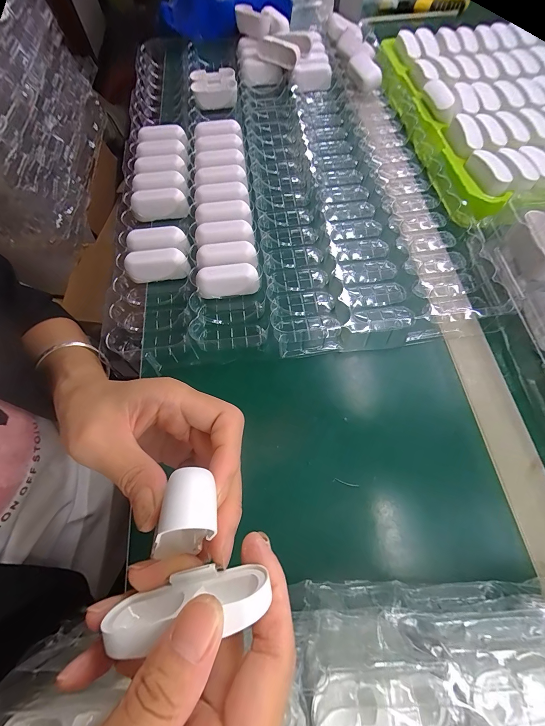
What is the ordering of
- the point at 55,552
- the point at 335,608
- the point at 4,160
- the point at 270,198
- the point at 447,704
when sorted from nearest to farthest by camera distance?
the point at 447,704, the point at 335,608, the point at 55,552, the point at 270,198, the point at 4,160

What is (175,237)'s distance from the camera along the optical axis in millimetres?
315

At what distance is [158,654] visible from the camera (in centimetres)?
9.6

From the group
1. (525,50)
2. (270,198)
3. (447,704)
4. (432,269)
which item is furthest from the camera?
(525,50)

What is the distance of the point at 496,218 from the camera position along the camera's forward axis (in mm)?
297

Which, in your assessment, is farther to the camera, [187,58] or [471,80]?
[187,58]

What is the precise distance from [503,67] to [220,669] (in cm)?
67.5

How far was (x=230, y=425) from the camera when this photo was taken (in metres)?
0.154

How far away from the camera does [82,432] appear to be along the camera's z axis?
15.1 cm

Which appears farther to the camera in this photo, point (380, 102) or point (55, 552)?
point (380, 102)

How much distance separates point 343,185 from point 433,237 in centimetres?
13.2

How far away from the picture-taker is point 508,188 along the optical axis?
1.064 ft

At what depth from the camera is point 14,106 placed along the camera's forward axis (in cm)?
58.5

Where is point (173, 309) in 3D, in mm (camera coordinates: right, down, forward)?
(-105, -57, 306)

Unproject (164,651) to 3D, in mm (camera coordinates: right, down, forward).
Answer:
(-36, 96, 97)

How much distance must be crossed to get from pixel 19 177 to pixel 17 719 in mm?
825

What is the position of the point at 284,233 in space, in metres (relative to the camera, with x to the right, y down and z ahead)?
(0.014, -0.152, 0.341)

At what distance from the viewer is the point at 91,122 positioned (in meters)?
0.880

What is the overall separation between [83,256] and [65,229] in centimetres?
7.3

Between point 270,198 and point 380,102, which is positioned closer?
point 270,198

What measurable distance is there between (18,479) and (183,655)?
19.1 cm

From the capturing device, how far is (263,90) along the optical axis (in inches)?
17.60

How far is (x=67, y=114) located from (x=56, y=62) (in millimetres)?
103
